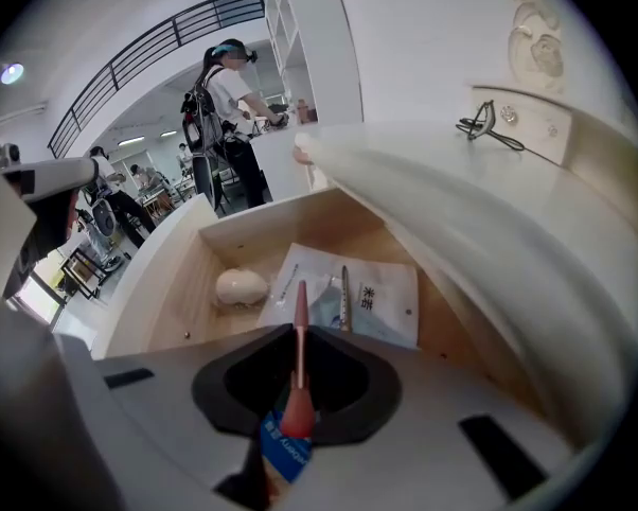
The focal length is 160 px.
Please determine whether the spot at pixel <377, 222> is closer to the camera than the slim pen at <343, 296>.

no

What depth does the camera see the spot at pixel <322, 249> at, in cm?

The depth is 20.8 cm.

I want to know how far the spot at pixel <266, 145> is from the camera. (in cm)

67.8 cm or so.

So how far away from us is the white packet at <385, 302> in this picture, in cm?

15.1 cm or so.

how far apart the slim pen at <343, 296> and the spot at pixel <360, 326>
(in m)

roughly 0.034 m

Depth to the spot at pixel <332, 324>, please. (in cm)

Estimated at 14.0 cm.

